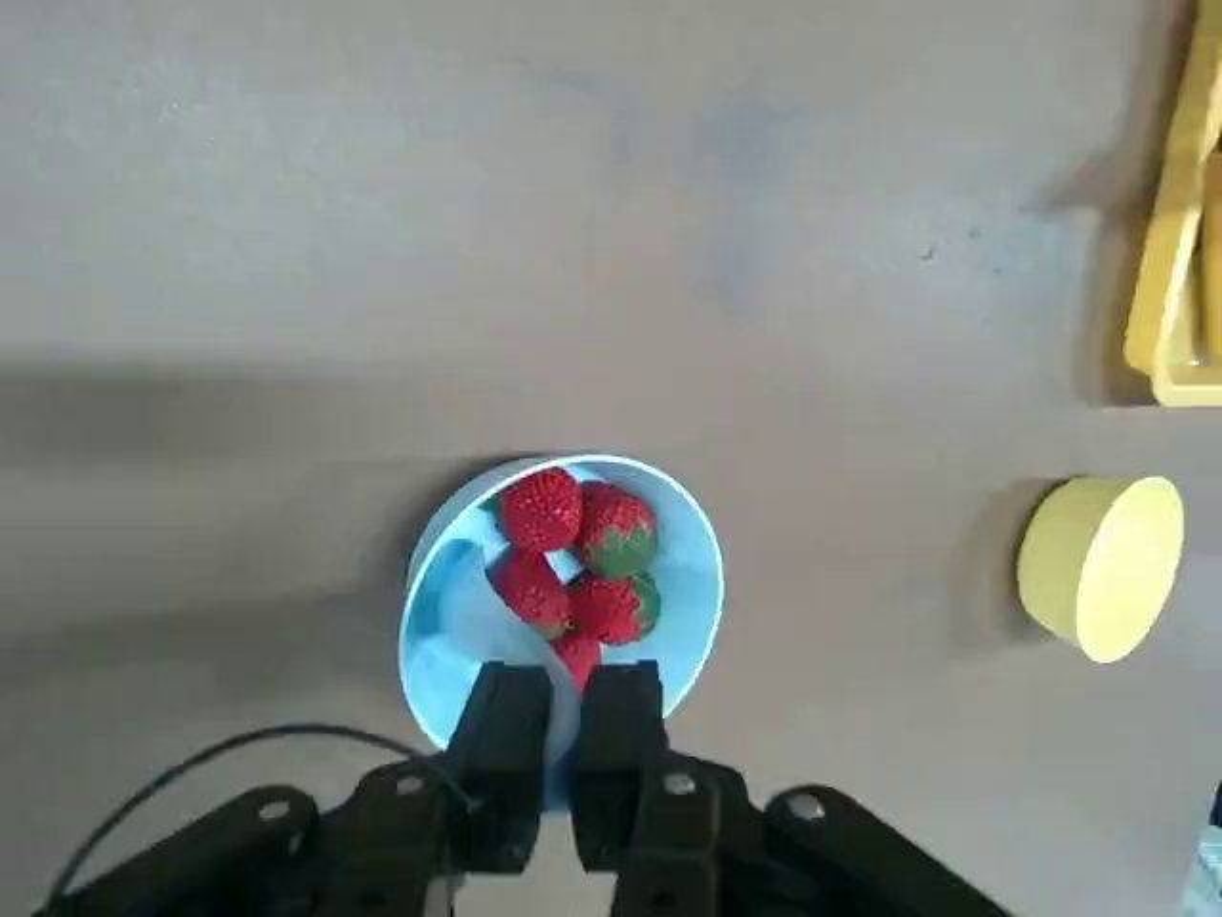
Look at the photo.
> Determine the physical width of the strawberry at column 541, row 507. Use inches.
approx. 1.1in
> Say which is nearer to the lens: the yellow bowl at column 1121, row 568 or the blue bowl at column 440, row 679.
the blue bowl
